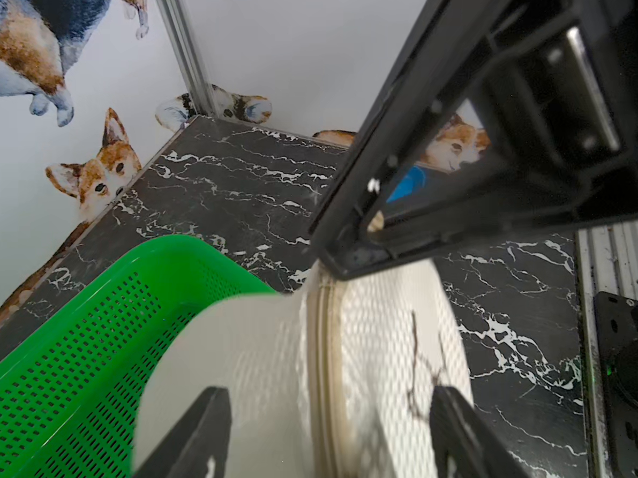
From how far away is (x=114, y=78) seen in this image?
577mm

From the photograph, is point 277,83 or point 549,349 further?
point 277,83

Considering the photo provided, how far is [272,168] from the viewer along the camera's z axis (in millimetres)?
638

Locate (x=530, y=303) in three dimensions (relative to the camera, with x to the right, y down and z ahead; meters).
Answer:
(0.279, 0.078, 0.473)

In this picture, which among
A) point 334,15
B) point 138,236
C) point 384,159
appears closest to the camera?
point 384,159

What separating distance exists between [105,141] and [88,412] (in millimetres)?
385

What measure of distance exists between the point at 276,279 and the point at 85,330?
0.223m

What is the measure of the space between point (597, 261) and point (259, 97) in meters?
0.634

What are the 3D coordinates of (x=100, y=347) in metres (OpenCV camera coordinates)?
(-0.247, 0.112, 0.430)

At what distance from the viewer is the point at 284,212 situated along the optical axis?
22.81 inches

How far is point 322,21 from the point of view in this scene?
55.2 centimetres

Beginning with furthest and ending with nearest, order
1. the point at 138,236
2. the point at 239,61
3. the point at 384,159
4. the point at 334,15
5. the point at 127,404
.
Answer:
the point at 239,61 > the point at 138,236 > the point at 334,15 > the point at 127,404 > the point at 384,159

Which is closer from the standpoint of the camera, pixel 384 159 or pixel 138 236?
pixel 384 159

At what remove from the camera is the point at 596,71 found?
74mm

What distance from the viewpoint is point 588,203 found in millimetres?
93

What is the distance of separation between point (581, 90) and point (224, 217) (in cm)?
54.9

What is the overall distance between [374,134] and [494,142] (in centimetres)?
4.1

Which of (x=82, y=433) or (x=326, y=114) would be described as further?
(x=326, y=114)

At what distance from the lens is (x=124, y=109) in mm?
612

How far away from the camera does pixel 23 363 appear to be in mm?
371

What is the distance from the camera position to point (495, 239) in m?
0.102

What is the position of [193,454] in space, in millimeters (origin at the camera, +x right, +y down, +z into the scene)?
(-25, 40, 77)

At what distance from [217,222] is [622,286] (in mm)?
577
